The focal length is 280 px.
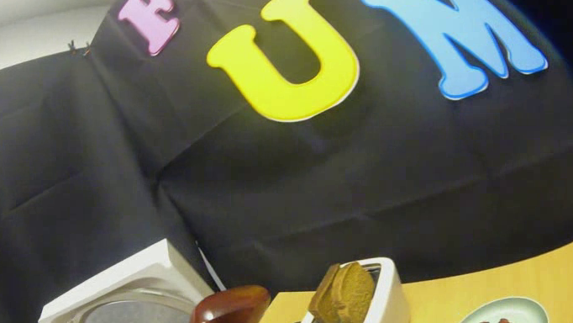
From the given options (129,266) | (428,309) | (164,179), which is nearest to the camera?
(129,266)

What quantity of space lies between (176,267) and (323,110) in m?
0.459

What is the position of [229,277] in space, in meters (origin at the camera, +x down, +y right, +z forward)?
(0.453, -0.184, 0.849)

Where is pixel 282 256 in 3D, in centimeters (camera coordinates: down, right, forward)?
(29.4, -0.2, 71.7)

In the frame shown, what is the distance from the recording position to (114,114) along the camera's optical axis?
88.4 centimetres

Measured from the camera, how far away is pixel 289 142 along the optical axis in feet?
2.046

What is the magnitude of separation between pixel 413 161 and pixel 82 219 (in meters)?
0.982

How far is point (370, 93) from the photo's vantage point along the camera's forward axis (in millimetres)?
525

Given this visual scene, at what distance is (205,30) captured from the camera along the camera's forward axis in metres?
0.621

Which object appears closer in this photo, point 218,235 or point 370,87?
point 370,87

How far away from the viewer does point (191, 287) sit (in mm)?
221

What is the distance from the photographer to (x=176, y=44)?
67.8cm

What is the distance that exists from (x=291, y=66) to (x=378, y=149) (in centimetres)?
26.5

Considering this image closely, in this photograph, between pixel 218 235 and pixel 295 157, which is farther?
pixel 218 235

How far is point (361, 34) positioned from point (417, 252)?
0.534 meters

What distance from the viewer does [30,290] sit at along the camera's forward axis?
0.565 m

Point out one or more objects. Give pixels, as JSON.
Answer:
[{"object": "wooden table", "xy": [507, 281]}]

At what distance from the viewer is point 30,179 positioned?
2.035ft
